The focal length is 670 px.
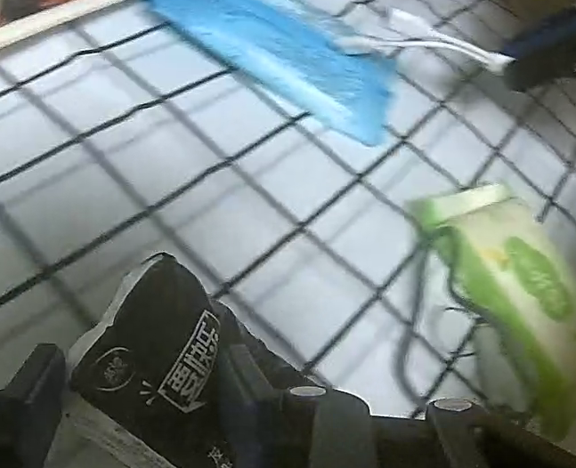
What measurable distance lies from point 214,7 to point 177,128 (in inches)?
2.85

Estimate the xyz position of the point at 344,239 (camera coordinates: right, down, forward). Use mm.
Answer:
(23, 2, 263)

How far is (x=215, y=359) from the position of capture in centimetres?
15.4

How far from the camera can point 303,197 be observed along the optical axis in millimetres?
269

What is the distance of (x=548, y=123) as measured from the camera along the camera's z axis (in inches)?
15.46

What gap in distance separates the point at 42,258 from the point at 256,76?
0.458 feet

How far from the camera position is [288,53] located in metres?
0.301

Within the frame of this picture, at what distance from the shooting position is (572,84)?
17.77 inches

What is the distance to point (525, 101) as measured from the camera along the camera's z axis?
39.7cm

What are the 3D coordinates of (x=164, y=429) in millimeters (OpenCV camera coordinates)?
(-26, 43, 138)

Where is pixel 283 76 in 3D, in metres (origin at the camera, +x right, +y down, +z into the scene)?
(-0.001, -0.071, 0.296)

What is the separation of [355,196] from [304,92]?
5.5cm

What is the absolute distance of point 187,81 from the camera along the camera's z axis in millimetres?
285

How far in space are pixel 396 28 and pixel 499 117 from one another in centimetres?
8.0

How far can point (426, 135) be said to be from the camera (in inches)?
13.01

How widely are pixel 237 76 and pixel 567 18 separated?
162 millimetres

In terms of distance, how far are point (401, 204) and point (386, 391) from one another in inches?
3.70

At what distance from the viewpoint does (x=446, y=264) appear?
0.892 ft
